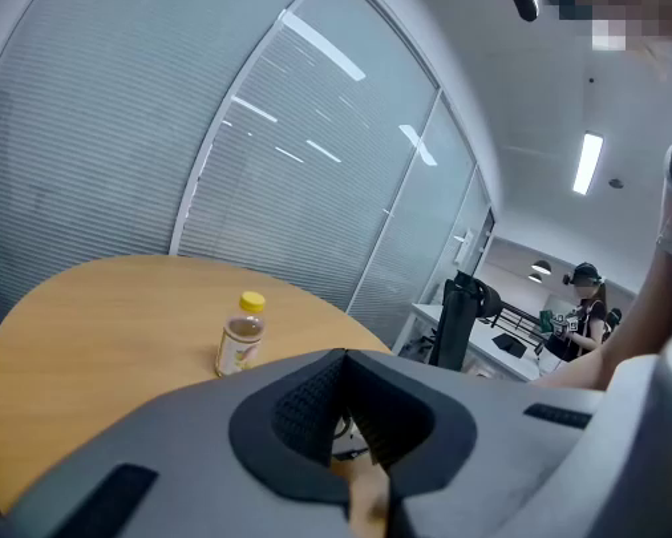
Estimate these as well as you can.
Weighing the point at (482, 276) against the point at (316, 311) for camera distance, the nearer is the point at (316, 311).
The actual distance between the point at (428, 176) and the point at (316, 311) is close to 1.3 metres.
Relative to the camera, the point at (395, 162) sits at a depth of 1.1 metres.
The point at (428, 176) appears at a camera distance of 1.4 metres.
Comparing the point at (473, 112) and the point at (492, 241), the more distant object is the point at (492, 241).
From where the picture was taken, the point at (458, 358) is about 0.8 metres away.
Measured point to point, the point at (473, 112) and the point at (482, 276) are 3.7 metres apart.
